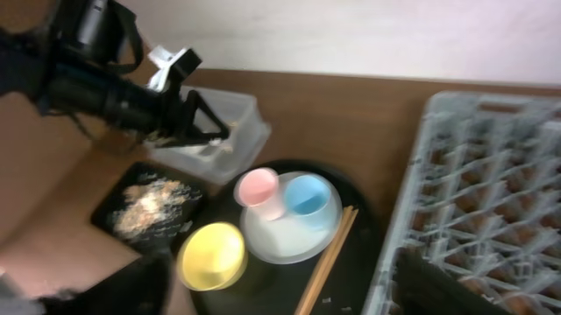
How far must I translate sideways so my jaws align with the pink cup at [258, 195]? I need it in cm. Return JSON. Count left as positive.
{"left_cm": 3.7}

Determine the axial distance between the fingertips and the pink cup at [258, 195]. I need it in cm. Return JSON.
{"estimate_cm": 35.6}

